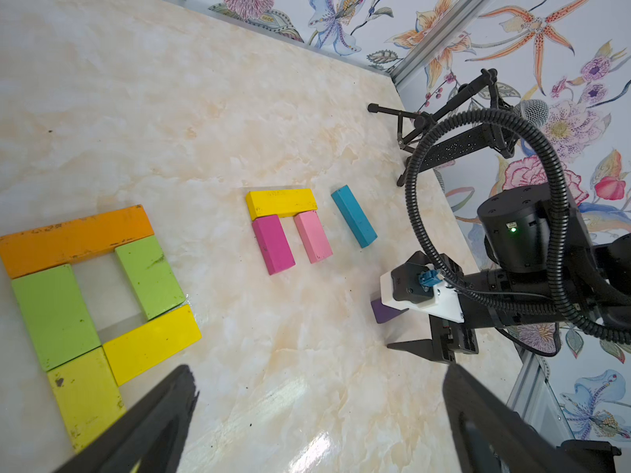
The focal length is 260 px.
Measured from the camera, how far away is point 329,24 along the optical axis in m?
0.51

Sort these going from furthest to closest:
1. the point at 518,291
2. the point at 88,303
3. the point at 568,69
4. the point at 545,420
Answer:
the point at 545,420 > the point at 568,69 > the point at 518,291 > the point at 88,303

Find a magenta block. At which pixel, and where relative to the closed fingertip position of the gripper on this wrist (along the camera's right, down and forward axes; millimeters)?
[273,243], offset (-48, -41, 198)

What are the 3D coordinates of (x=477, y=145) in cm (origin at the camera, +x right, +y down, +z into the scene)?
(28.1, -14.7, 45.0)

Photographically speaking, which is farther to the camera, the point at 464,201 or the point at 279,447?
the point at 464,201

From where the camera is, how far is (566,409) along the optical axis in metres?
0.60

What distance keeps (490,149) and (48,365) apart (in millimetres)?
771

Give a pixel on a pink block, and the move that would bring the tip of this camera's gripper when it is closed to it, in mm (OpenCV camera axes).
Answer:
[313,237], offset (-4, -48, 233)

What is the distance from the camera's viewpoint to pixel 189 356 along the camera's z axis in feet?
0.75

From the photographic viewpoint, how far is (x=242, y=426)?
9.18 inches

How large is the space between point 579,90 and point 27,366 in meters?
0.82

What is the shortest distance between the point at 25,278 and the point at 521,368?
0.77 metres

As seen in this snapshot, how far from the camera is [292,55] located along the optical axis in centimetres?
45.8

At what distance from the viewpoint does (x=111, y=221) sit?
21.5 cm

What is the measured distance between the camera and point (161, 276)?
0.728ft

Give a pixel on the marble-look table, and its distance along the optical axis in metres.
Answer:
(150,102), 0.282 metres

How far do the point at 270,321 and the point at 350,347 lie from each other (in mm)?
111

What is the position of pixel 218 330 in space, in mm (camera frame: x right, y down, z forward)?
(-89, 80, 247)

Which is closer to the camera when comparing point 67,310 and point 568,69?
point 67,310

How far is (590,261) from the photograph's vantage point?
0.676 ft
